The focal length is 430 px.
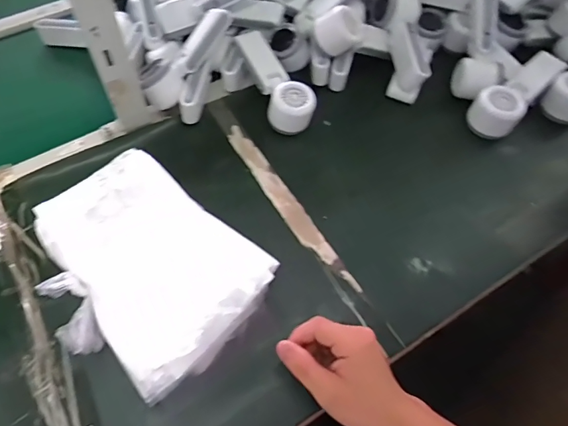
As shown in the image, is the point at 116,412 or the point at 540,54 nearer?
the point at 116,412

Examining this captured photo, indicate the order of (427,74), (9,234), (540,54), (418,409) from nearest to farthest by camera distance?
(418,409) → (9,234) → (427,74) → (540,54)

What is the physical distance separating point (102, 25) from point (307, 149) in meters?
0.313

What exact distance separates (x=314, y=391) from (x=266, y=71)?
40.1 centimetres

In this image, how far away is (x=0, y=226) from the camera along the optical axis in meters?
0.499

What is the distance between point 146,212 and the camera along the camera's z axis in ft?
1.557

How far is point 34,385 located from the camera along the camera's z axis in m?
0.435

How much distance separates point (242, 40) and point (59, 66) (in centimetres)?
33.4

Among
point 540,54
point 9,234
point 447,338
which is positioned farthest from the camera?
point 447,338

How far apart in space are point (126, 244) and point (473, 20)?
57.0 cm

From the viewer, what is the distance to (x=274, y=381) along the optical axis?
454 millimetres

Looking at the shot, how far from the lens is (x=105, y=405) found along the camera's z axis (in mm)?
431

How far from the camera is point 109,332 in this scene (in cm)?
42.0

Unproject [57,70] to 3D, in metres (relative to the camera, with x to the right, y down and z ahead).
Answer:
(-0.392, -0.245, 0.677)

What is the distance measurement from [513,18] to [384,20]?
7.91 inches

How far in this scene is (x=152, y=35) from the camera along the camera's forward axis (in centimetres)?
60.4

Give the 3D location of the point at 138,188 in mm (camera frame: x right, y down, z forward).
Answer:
(-171, -30, 482)

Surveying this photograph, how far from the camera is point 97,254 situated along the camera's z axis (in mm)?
446

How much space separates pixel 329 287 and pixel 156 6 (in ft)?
1.533

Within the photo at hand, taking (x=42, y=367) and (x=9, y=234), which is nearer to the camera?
(x=42, y=367)

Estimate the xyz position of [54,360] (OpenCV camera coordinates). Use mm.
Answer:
(-237, 147, 443)

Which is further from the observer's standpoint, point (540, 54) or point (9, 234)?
point (540, 54)

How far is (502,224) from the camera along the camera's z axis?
1.791 feet
